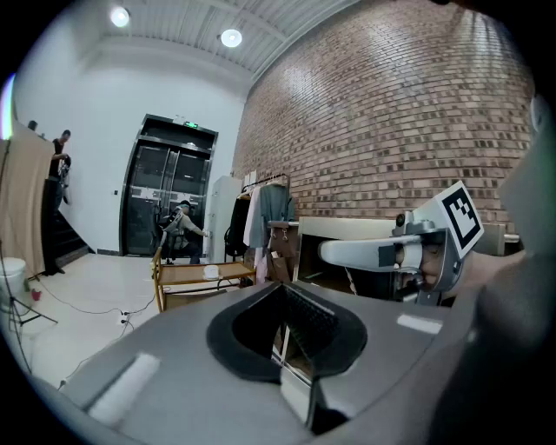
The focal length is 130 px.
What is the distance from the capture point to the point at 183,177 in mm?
2733

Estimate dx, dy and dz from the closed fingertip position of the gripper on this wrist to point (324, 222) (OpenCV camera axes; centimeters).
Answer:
(18.5, -4.1, 41.2)

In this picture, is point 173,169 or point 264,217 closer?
point 264,217

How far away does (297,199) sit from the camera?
135.8 cm

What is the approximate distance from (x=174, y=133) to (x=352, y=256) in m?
4.068

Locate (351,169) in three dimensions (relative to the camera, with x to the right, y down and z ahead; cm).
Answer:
(58.4, -39.0, 92.2)

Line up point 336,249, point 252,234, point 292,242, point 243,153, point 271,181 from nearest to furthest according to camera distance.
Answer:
1. point 336,249
2. point 292,242
3. point 252,234
4. point 271,181
5. point 243,153

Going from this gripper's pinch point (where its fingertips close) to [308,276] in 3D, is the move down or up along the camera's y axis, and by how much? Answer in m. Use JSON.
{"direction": "down", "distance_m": 0.265}

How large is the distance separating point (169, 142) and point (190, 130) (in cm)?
62.5

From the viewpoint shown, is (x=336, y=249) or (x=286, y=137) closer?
(x=336, y=249)

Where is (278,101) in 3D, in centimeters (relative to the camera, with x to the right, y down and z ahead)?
(1.5, -207.1, 184.0)

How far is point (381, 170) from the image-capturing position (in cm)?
74.1

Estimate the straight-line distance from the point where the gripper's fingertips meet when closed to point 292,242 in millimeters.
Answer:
577

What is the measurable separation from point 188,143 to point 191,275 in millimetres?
3395

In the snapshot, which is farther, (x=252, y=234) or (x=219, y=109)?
(x=219, y=109)

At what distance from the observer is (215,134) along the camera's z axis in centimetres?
293.4

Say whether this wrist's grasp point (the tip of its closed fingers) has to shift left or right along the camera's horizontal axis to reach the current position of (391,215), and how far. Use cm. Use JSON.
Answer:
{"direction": "right", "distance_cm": 72.5}

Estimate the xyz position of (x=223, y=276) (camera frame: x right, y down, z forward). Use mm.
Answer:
(-360, 387, 800)

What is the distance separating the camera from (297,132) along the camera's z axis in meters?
1.423

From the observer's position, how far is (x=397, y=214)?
65.9 cm

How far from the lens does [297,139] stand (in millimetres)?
1418

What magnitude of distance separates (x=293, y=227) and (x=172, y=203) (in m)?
3.230

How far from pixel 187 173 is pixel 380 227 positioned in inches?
146.14

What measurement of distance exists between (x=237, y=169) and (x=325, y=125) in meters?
2.301

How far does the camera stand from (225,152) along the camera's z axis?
3208 millimetres

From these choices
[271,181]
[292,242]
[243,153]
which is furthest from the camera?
[243,153]

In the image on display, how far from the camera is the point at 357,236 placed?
41.2 centimetres
